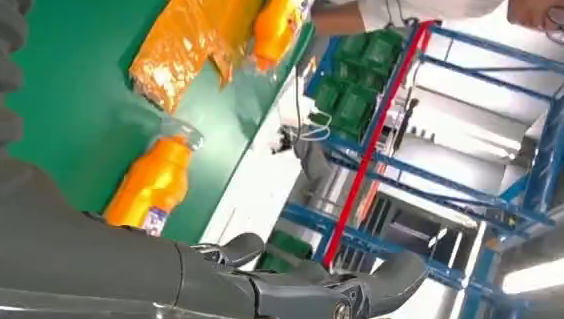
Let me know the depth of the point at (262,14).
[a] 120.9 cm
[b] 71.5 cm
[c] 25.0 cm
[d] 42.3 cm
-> [b] 71.5 cm
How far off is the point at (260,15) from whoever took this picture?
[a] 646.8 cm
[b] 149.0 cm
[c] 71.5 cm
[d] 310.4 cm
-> [c] 71.5 cm
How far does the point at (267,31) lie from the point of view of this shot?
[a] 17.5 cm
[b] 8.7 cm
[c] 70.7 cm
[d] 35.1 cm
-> [c] 70.7 cm
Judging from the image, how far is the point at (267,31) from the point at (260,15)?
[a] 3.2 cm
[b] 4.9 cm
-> [a] 3.2 cm
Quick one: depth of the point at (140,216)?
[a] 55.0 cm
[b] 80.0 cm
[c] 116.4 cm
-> [a] 55.0 cm
